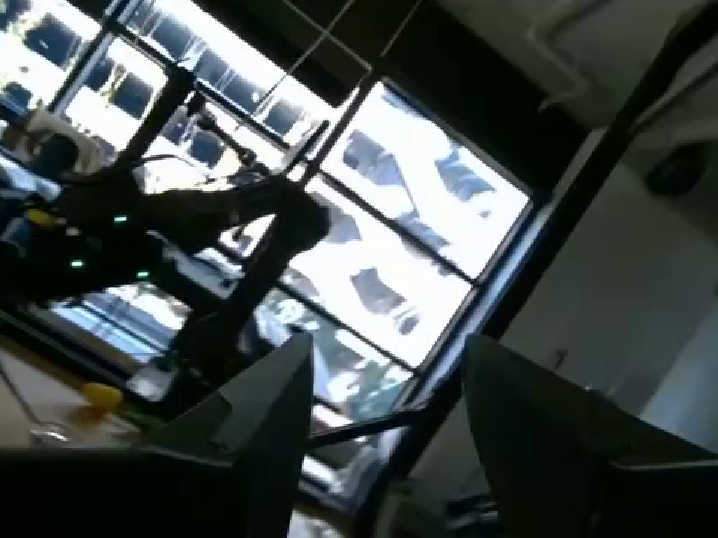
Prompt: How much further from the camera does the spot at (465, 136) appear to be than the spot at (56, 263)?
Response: 2.77 m

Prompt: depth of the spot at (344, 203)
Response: 3.31 m

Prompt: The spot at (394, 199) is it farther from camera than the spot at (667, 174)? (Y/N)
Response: Y

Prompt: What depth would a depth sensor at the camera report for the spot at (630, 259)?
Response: 2.98 m

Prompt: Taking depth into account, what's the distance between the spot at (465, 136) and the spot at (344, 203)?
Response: 0.92 m

